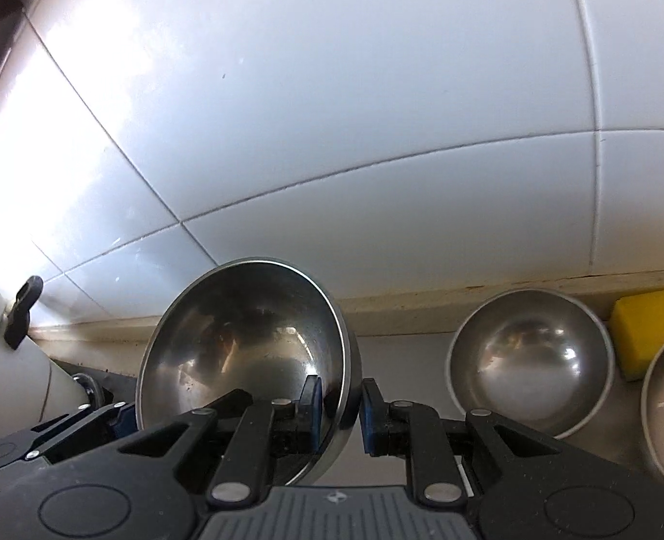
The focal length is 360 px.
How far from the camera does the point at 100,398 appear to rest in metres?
0.332

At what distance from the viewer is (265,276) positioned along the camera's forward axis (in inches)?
5.91

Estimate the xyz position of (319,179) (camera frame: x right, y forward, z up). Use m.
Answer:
(-0.008, 0.233, 0.060)

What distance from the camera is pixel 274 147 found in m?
0.220

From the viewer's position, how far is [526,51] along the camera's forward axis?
5.32 inches

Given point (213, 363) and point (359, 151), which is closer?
point (213, 363)

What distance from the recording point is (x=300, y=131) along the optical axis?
208mm

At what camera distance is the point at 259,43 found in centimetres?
16.7

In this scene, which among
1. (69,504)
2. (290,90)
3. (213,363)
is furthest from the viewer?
(290,90)

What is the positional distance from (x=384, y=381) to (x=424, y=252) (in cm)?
11.4

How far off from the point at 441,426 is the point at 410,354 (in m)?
0.226

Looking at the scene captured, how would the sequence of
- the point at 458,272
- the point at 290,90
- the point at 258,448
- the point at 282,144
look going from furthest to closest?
the point at 458,272, the point at 282,144, the point at 290,90, the point at 258,448

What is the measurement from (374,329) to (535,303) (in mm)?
149

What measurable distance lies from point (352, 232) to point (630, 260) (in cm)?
21.9

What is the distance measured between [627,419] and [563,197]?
0.536ft

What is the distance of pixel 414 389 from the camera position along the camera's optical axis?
0.896 feet

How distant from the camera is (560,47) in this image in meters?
0.126

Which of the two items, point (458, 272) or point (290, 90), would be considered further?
point (458, 272)

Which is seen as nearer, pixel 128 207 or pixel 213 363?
pixel 213 363

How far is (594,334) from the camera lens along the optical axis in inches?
7.35

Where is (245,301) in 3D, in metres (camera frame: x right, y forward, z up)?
(-0.040, 0.161, -0.014)

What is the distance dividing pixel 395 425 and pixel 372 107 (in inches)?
6.43

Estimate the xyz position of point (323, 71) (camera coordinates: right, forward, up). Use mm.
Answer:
(-5, 175, 108)
